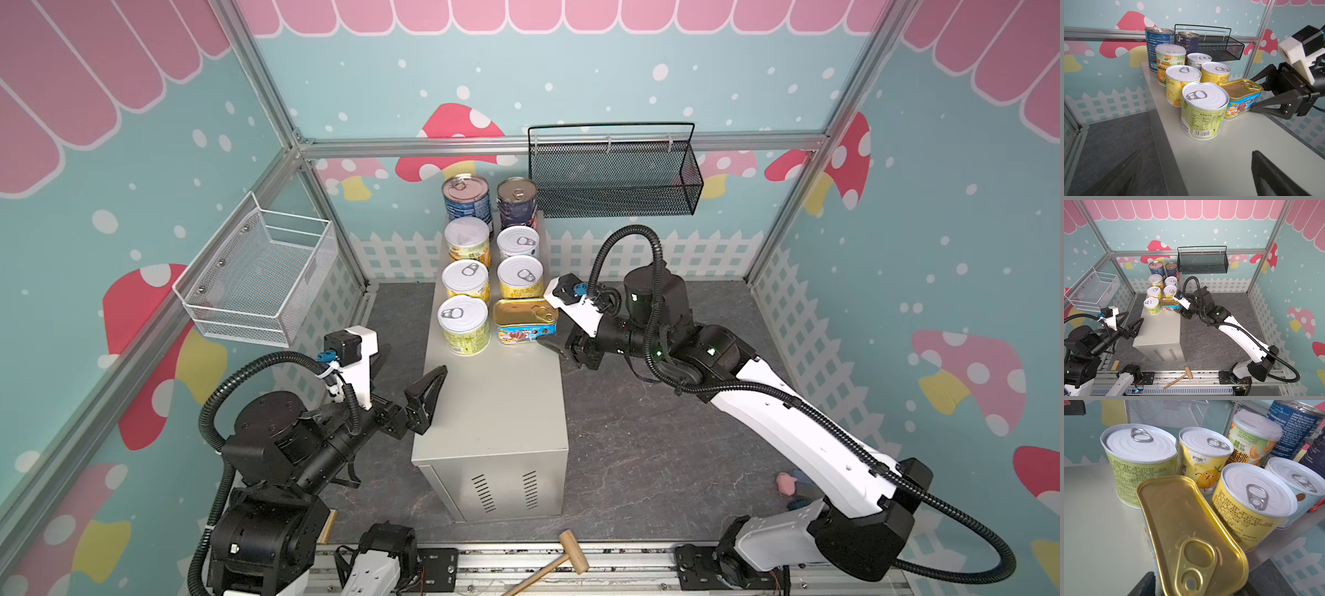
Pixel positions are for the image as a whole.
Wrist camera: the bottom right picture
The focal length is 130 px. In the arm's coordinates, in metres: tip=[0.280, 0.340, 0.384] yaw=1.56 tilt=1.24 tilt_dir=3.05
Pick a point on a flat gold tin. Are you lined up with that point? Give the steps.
Flat gold tin: at (1182, 527)
Going straight down, the gripper lands at: (1192, 580)
Offset right in the image: about -0.013 m
Offset up in the image: about 0.025 m
Image right, in the arm's axes = (cos(yaw), sin(yaw)) = (cos(1.56), sin(1.56)) = (0.011, 1.000)
Image up, in the arm's axes = (-sin(yaw), cos(yaw)) = (-1.000, 0.011)
Move = offset right * image right + offset up * image up = -0.013 * (0.011, 1.000) + 0.025 * (-1.000, 0.011) = (-0.025, -0.013) m
New position = tip + move = (0.280, 0.340) + (-0.025, -0.013) = (0.255, 0.327) m
Length of the move = sqrt((-0.025)^2 + (-0.013)^2) = 0.028 m
Lined up (within 0.02 m)? 0.028 >= 0.02, so no
